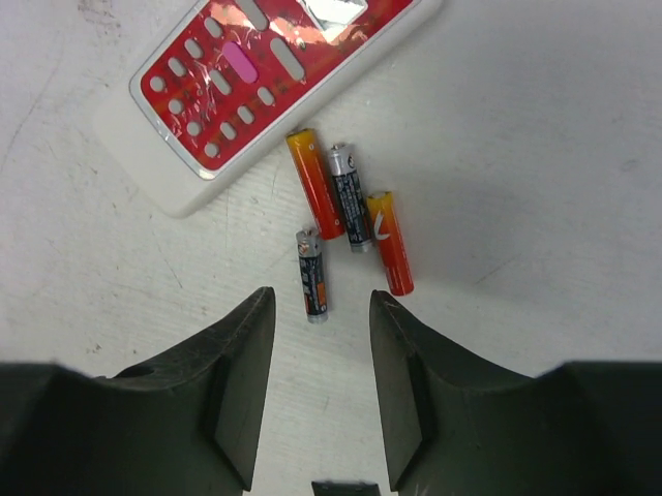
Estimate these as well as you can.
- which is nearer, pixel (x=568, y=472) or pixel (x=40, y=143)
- Pixel (x=568, y=472)
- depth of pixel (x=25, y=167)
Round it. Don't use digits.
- Nineteen centimetres
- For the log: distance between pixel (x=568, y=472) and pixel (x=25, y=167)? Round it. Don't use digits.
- Twenty-three centimetres
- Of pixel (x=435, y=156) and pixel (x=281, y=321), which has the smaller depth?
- Pixel (x=435, y=156)
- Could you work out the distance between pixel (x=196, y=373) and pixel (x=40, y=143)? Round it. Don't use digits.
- Seventeen centimetres
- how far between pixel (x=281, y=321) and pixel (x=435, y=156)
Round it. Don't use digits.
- Ten centimetres
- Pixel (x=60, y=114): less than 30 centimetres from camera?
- Yes
